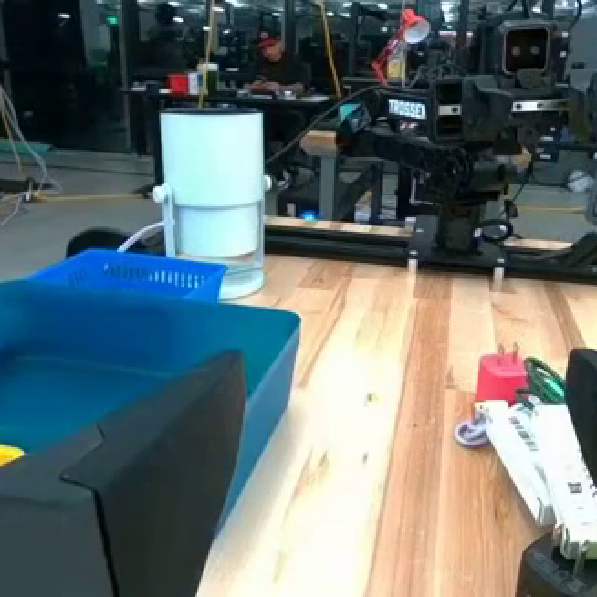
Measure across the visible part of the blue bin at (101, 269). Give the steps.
True span ≈ 15.6 cm
Edges: (57, 264), (220, 282)
Apparent span = √((220 − 57)² + (282 − 264)²) = 164 px
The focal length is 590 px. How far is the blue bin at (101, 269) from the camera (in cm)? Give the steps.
Distance = focal length × true span / apparent span = 590 × 15.6 / 164 = 56.1 cm
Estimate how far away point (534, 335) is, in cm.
58.7
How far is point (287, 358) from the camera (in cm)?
40.6
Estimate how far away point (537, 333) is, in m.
0.59
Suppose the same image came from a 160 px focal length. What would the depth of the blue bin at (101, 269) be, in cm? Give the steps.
Distance = focal length × true span / apparent span = 160 × 15.6 / 164 = 15.2 cm
